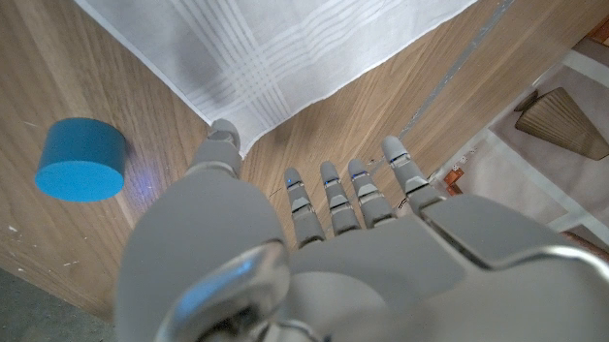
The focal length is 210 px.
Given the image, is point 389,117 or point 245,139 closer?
point 245,139

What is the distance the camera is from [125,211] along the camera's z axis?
229 millimetres

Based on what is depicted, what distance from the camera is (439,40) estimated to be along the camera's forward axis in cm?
23.1

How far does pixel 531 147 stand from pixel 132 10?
569 millimetres

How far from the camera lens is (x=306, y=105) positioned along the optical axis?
22.2 centimetres

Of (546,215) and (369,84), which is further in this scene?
(546,215)

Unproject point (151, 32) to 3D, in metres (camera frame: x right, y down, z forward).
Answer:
(-0.089, -0.074, 0.129)

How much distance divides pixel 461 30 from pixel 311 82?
17.3 centimetres

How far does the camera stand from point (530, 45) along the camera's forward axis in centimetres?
29.5

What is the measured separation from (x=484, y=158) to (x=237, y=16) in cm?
52.5

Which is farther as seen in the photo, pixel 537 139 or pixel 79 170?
pixel 537 139

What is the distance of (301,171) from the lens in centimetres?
31.1

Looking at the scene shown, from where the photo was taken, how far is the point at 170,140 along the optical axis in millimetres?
187

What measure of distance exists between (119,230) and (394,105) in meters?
0.36

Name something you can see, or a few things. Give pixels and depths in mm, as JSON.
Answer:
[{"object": "napkin", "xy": [277, 45], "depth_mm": 169}, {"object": "blue block", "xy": [82, 158], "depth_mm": 134}]

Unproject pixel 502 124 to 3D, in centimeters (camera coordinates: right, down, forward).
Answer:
(38.8, -8.3, 42.0)

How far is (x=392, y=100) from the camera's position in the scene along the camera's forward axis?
273mm

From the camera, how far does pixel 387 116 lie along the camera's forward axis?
29.5 centimetres
